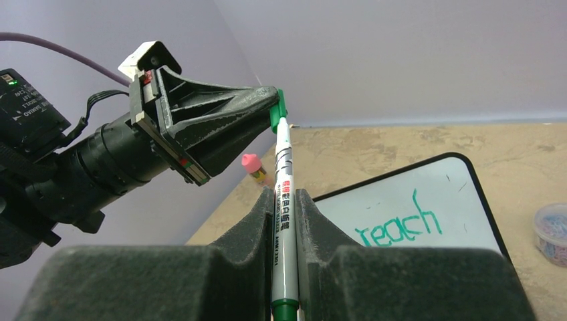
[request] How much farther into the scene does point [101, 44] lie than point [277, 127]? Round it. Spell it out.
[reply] Forty-six centimetres.
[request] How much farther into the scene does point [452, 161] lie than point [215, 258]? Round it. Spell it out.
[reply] Twenty-eight centimetres.
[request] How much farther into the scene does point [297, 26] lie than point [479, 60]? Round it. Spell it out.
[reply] Eighteen centimetres.
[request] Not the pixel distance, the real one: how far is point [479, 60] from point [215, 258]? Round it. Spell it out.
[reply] Sixty-seven centimetres.
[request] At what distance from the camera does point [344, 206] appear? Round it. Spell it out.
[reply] Thirty-six centimetres.
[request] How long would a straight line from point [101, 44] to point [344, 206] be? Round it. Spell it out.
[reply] Sixty-six centimetres.
